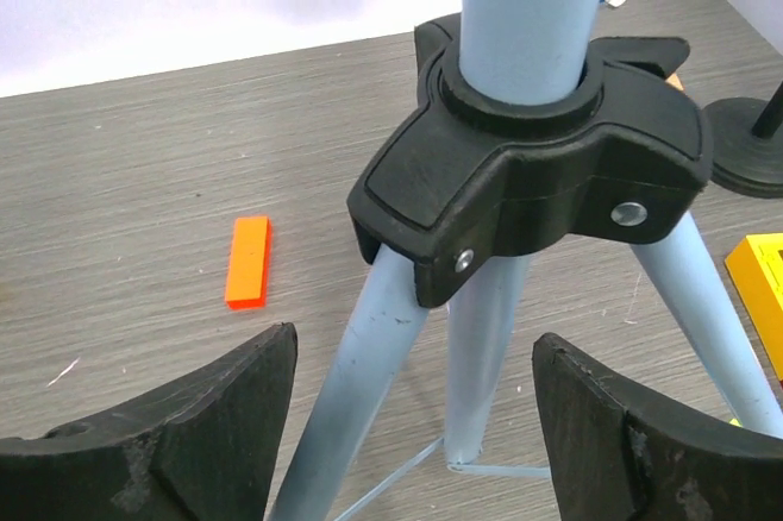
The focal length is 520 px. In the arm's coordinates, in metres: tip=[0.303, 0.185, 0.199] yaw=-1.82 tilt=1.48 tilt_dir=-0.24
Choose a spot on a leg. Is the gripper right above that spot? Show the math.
Leg: at (349, 405)
Where the gripper would land: (437, 492)
Error right in the image ≈ -0.010 m
Error up in the image ≈ -0.031 m (measured in the arm's xy plane; from this camera angle, the point appears above the landing spot)
Image right, in the arm's axes = (cos(yaw), sin(yaw)) = (cos(-1.82), sin(-1.82)) = (-0.247, -0.969)
Image up, in the arm's axes = (-sin(yaw), cos(yaw)) = (0.969, -0.247)
Move = error right * image right + error up * image up = -0.010 * (-0.247, -0.969) + (-0.031) * (0.969, -0.247) = (-0.028, 0.017) m
New position = tip + move = (0.303, 0.185) + (-0.028, 0.017) = (0.275, 0.202) m
Length of the move = sqrt((-0.028)^2 + 0.017^2) = 0.033 m
Lined up (within 0.02 m)? 0.033 >= 0.02, so no
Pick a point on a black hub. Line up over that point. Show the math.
Black hub: at (533, 155)
Where the gripper would land: (437, 492)
Error right in the image ≈ 0.025 m
Error up in the image ≈ -0.009 m (measured in the arm's xy plane; from this camera angle, the point appears above the landing spot)
Image right, in the arm's axes = (cos(yaw), sin(yaw)) = (cos(-1.82), sin(-1.82)) = (-0.247, -0.969)
Image up, in the arm's axes = (-sin(yaw), cos(yaw)) = (0.969, -0.247)
Move = error right * image right + error up * image up = 0.025 * (-0.247, -0.969) + (-0.009) * (0.969, -0.247) = (-0.015, -0.022) m
New position = tip + move = (0.303, 0.185) + (-0.015, -0.022) = (0.288, 0.163) m
Length of the move = sqrt((-0.015)^2 + (-0.022)^2) = 0.027 m
Already lined up (within 0.02 m)? 0.027 >= 0.02, so no
